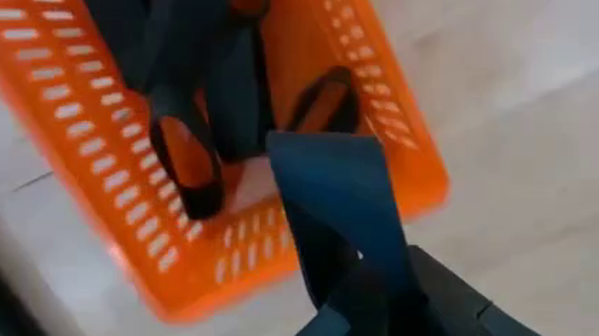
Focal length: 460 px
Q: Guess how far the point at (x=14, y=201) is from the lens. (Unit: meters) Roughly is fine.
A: 0.22
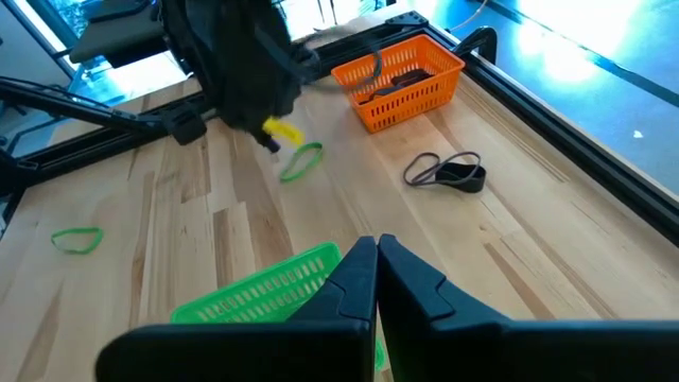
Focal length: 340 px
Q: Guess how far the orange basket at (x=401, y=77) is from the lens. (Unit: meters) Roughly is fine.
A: 0.52
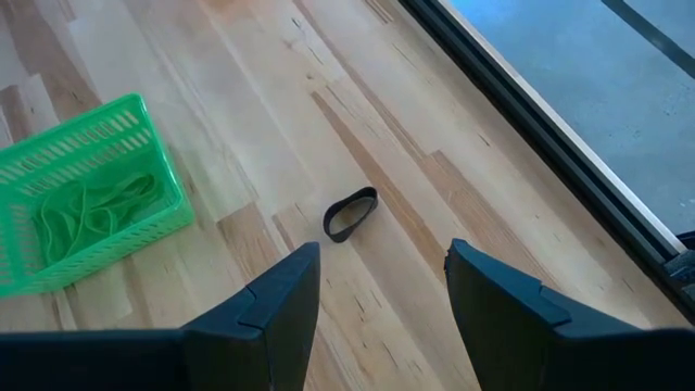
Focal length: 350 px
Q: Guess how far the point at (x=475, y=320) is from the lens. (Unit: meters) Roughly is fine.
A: 0.08
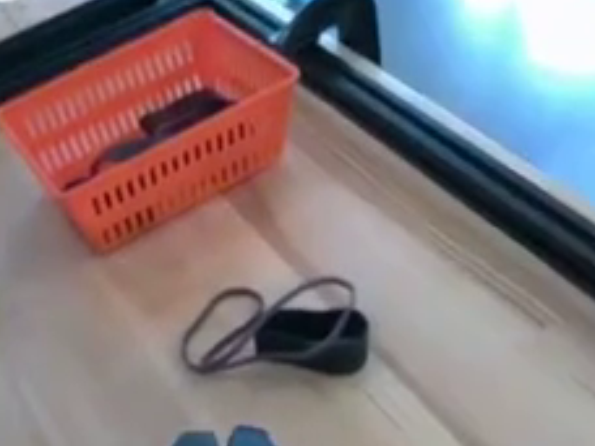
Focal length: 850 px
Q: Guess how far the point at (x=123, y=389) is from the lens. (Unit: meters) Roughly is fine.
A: 0.40
